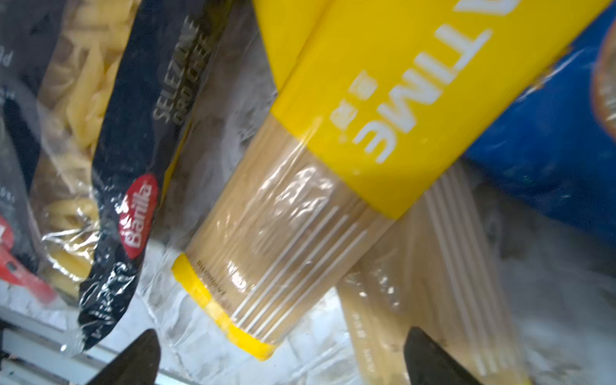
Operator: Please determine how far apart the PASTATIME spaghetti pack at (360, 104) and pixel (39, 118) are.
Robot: 15.5 centimeters
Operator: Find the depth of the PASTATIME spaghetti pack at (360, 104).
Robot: 11.2 centimeters
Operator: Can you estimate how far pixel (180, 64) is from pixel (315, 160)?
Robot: 7.6 centimeters
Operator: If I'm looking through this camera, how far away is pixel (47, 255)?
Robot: 12.9 centimeters
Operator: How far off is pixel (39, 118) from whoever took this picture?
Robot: 11.7 centimeters
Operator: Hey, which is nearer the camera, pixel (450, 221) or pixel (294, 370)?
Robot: pixel (450, 221)
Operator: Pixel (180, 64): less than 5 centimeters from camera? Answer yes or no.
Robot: no
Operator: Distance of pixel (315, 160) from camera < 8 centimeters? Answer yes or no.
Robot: no
